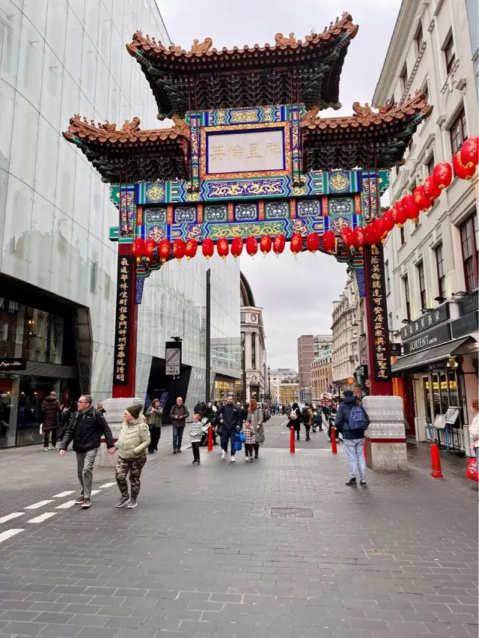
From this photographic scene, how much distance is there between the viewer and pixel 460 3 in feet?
42.9

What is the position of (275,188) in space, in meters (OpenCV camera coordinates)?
(1.02, -3.69, 12.18)

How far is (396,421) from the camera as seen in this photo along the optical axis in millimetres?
10898

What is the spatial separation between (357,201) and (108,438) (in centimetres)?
898

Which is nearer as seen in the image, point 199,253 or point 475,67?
point 475,67

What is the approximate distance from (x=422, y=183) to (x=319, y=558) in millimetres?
15572

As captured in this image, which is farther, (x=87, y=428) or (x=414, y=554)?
(x=87, y=428)

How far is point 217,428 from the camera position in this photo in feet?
57.1

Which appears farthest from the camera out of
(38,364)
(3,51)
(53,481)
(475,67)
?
(38,364)

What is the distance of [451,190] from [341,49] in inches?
219

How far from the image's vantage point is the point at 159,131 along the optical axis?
39.7 ft

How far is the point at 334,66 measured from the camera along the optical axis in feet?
41.3

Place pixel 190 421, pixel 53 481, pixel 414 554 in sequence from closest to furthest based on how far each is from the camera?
1. pixel 414 554
2. pixel 53 481
3. pixel 190 421

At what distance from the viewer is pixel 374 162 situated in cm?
1209

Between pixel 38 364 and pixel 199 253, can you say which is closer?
pixel 38 364

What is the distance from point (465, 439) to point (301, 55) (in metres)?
12.0

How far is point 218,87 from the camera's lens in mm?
12367

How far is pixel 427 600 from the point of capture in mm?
4043

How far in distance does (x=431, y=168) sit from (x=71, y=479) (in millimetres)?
15932

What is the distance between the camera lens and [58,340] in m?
19.3

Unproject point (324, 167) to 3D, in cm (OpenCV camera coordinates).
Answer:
(245, -437, 1245)

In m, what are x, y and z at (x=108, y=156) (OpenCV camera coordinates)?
(-3.78, -4.67, 12.43)

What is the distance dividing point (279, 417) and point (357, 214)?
51.5 meters
